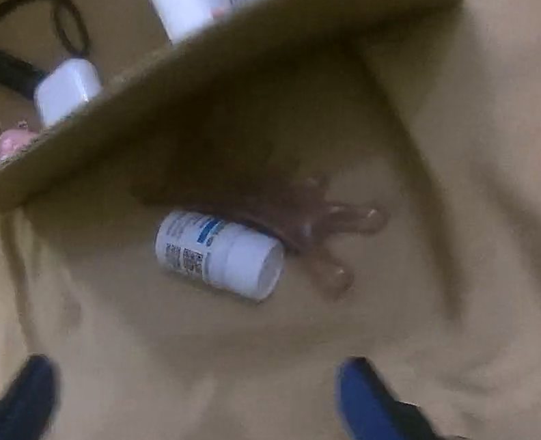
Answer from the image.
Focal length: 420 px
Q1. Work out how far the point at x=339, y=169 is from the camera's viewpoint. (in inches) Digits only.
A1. 6.1

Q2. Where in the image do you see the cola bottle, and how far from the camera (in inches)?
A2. not found

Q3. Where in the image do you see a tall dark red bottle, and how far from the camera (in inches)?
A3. not in frame

